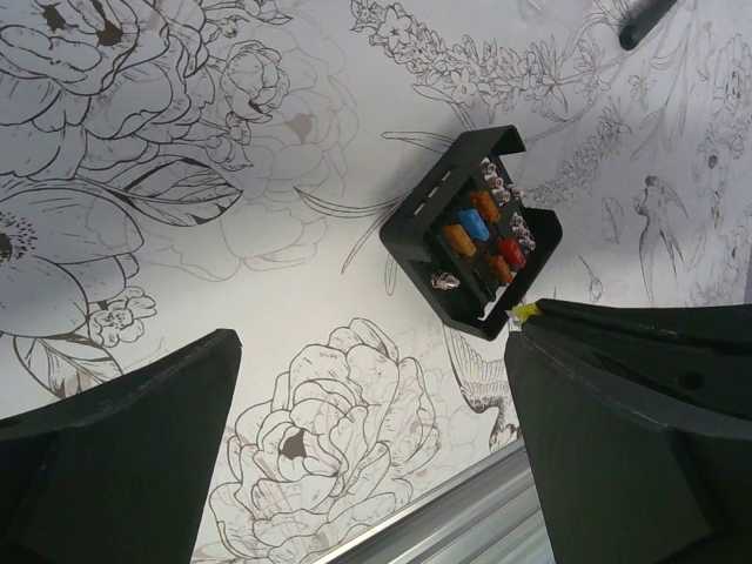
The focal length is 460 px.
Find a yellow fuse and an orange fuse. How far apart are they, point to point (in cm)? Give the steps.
Yellow fuse: pixel (455, 235), depth ≈ 22.9 cm
Orange fuse: pixel (482, 200), depth ≈ 23.6 cm
Difference in the image plane ≈ 2.4 cm
Depth difference = 23.6 - 22.9 = 0.7 cm
Straight-line distance = √(difference in the image plane² + depth difference²) = √(2.4² + 0.7²) = 2.5 cm
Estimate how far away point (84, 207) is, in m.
0.162
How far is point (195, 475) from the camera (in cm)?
11.6
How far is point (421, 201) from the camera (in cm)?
23.6
